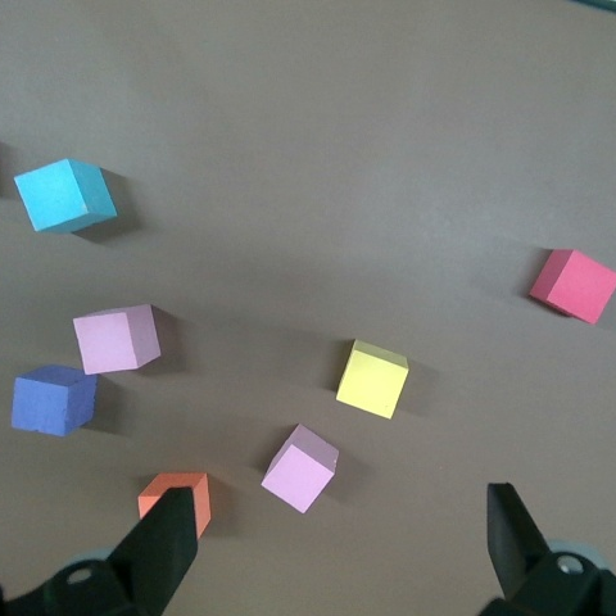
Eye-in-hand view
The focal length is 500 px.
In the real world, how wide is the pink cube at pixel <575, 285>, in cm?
~7.7 centimetres
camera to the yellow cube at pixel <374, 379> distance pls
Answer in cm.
~53.1 centimetres
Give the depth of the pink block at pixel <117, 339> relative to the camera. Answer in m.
~0.530 metres
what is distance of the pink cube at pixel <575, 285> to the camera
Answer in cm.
~51.3 centimetres
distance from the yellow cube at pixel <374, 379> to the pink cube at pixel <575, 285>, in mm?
~232 millimetres
